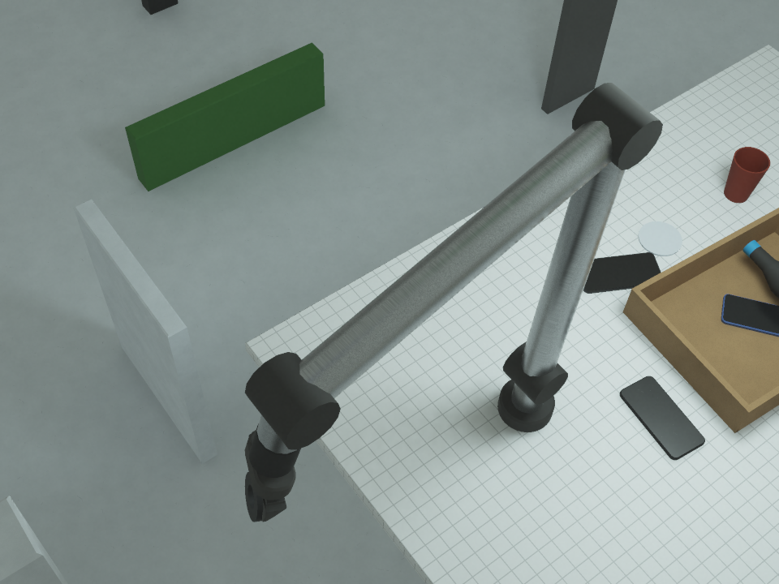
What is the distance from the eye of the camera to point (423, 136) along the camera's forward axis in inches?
134.57

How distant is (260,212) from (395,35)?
97.9cm

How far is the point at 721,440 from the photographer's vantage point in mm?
1727

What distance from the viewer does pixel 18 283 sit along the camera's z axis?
300.7 centimetres

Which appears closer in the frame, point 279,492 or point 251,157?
point 279,492

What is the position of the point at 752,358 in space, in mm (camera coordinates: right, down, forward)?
(663, 122, 1823)

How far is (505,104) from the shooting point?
11.561ft

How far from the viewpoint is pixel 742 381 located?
179.4cm

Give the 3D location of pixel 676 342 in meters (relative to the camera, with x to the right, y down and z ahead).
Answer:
(0.508, 0.090, 1.770)

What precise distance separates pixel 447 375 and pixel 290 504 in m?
0.996

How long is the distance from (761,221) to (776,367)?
0.971 feet

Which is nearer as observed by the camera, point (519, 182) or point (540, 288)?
point (519, 182)

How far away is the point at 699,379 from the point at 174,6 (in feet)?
8.962

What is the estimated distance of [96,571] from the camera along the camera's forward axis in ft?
8.198

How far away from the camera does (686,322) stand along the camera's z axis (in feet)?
6.123

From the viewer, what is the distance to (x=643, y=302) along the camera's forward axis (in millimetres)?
1803

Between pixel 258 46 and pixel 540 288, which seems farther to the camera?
pixel 258 46
